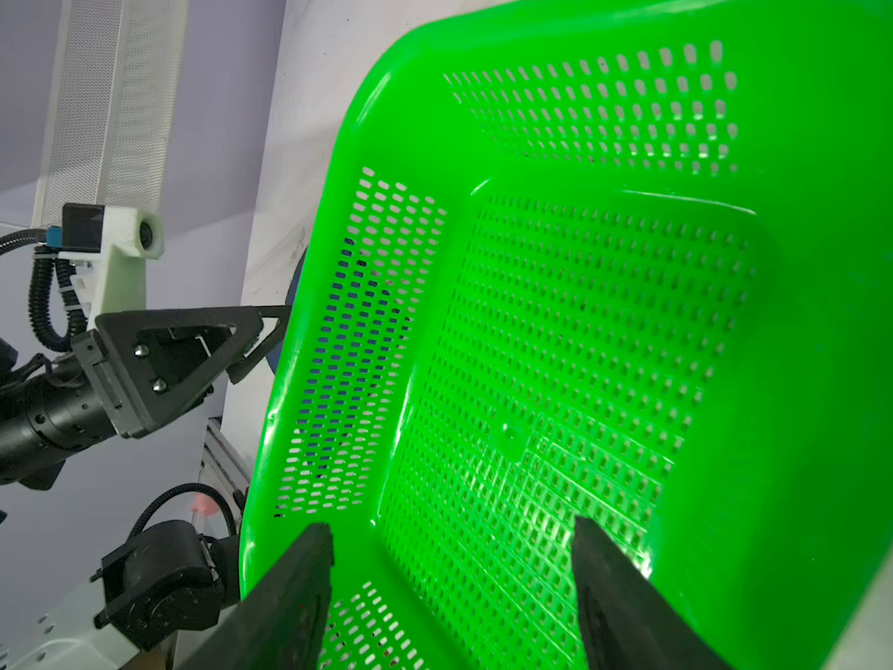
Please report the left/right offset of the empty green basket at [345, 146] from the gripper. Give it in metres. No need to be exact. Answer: left by 0.06 m
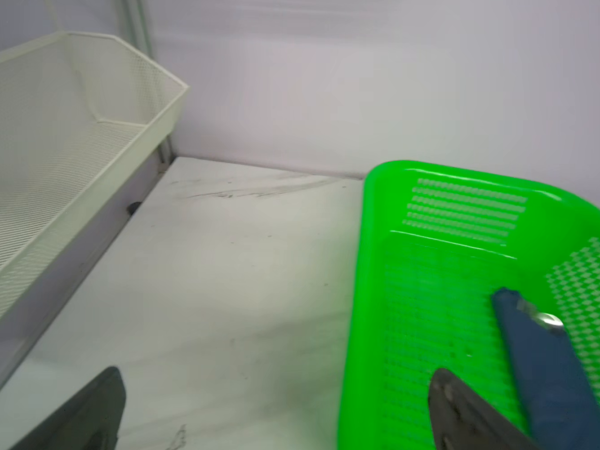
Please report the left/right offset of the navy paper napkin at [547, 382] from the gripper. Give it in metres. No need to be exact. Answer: right by 0.26 m
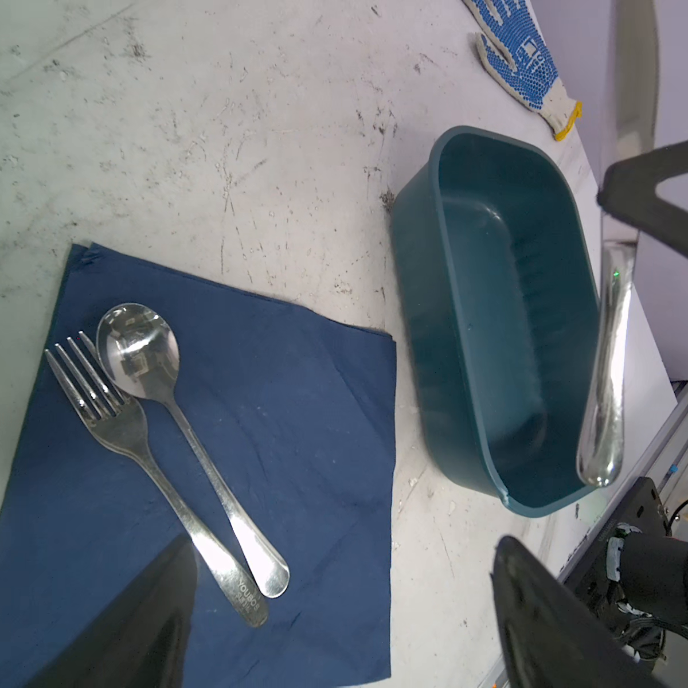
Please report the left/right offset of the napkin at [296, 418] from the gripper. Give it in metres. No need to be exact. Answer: left by 0.03 m
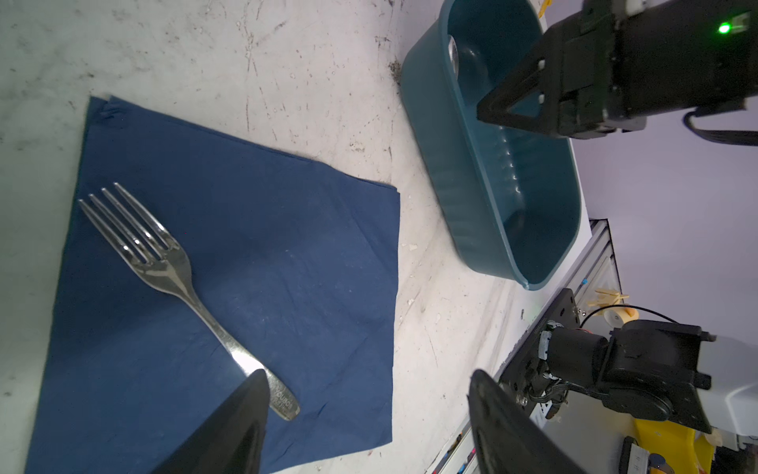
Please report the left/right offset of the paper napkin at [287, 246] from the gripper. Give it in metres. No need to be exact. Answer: left by 0.06 m
